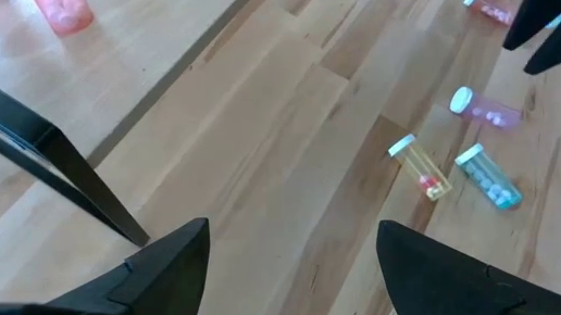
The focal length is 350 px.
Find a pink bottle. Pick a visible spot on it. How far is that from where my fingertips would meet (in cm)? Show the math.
Where the fingertips would meet: at (301, 237), depth ≈ 11.0 cm
Pink bottle: at (470, 105), depth ≈ 37.7 cm
Forward = object depth - fingertip depth = 37.7 - 11.0 = 26.7 cm
Right of the fingertips ≈ 20.7 cm
Down from the fingertips ≈ -9.4 cm
Distance = √(forward² + right² + down²) = √(26.7² + 20.7² + (-9.4)²) = 35.1 cm
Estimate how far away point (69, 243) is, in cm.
28.9
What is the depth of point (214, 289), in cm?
29.9
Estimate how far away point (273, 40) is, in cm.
38.7
